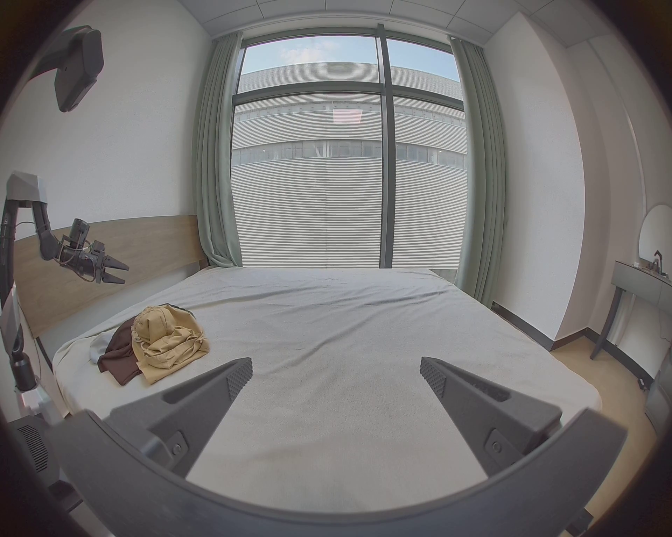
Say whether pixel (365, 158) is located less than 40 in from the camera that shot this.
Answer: No.
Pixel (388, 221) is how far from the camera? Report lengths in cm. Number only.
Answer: 140.7
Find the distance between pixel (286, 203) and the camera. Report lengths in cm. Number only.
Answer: 147.0
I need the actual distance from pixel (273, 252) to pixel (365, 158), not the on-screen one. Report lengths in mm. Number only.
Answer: 1148
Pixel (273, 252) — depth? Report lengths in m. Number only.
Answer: 1.569
